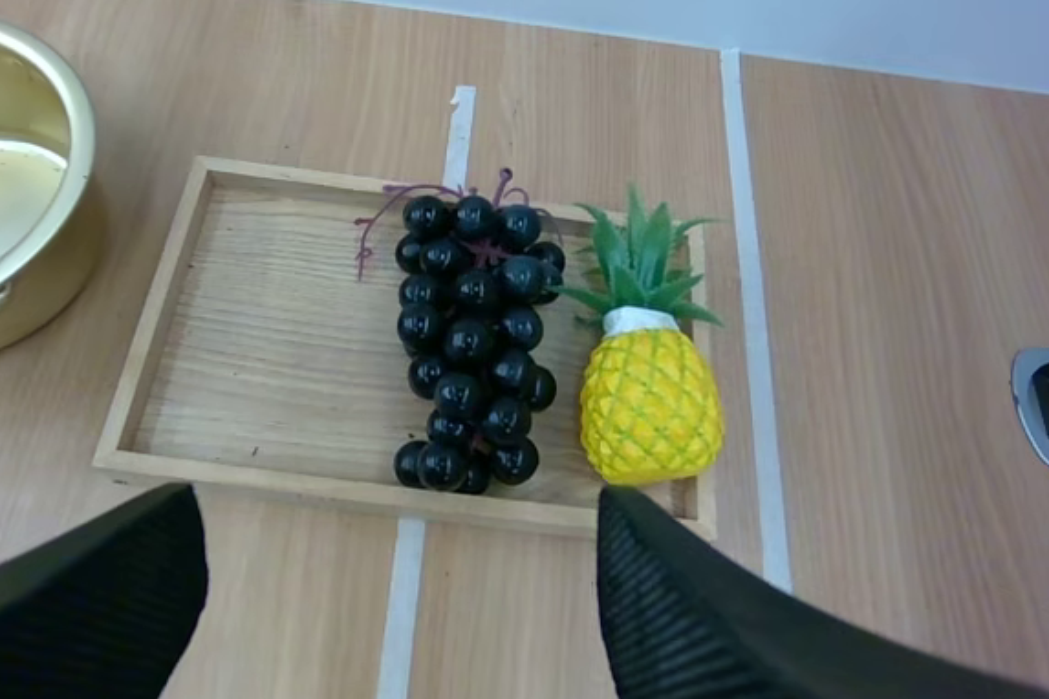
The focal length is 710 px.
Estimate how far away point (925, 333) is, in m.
0.38
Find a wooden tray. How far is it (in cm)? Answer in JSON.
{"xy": [262, 383], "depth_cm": 32.4}
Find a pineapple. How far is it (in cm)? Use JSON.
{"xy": [652, 419], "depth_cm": 27.4}
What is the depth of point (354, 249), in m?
0.36
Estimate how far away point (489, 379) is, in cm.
29.0
